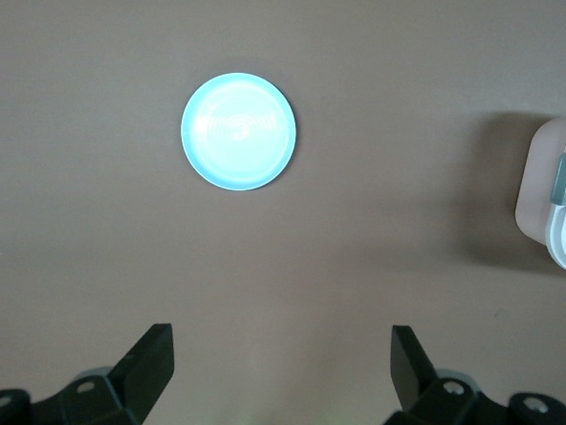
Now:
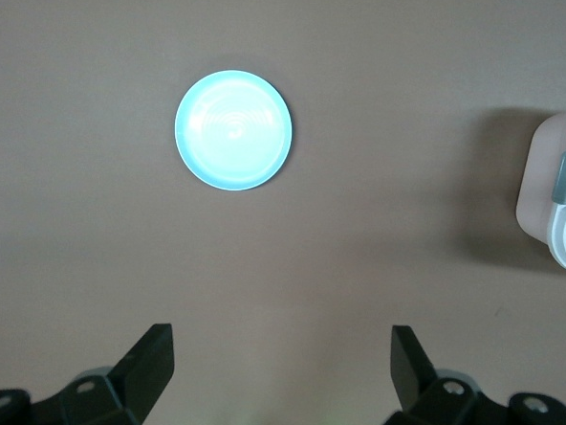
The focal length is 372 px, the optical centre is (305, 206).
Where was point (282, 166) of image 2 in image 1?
[286, 167]
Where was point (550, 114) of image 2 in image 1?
[548, 118]
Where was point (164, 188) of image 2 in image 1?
[169, 188]
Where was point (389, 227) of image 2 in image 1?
[391, 228]
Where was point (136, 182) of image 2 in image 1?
[141, 182]
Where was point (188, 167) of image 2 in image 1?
[194, 167]
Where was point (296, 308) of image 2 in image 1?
[298, 308]
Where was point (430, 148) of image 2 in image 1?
[431, 151]
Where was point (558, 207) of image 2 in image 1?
[556, 208]
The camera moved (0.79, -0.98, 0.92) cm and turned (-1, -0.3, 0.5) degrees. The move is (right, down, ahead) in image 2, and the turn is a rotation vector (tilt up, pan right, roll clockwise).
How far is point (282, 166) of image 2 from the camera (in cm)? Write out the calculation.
Match in image 1: (286, 167)
Lens distortion: small
With the camera's turn undone = (286, 167) rotated by (1, 0.3, -0.5) degrees = (288, 161)
Disparity in x = 288 - 282 = 6 px, too small to triangulate
Depth by eye ≈ 60.3 cm
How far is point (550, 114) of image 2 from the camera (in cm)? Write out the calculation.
Match in image 1: (548, 118)
Lens distortion: small
With the camera's turn undone = (548, 118) rotated by (1, 0.3, -0.5) degrees = (551, 109)
Disparity in y = 109 - 114 = -5 px, too small to triangulate
Depth by eye ≈ 57.6 cm
